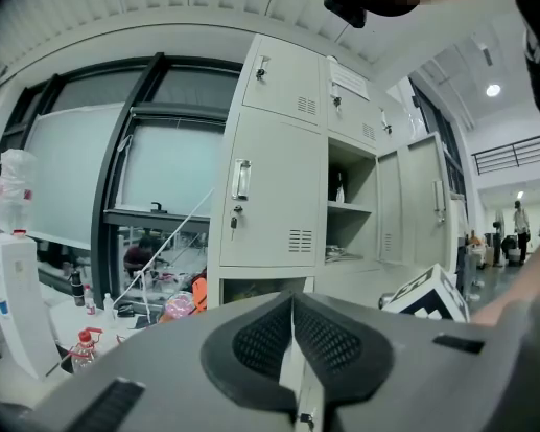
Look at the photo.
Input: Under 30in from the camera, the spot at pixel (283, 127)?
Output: Yes
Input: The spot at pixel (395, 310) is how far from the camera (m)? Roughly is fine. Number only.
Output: 0.10
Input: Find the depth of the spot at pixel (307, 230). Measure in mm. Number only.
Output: 431
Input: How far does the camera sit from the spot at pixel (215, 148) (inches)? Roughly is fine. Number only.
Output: 45
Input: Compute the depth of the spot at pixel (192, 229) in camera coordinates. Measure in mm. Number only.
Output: 1057
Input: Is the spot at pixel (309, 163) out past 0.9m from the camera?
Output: No
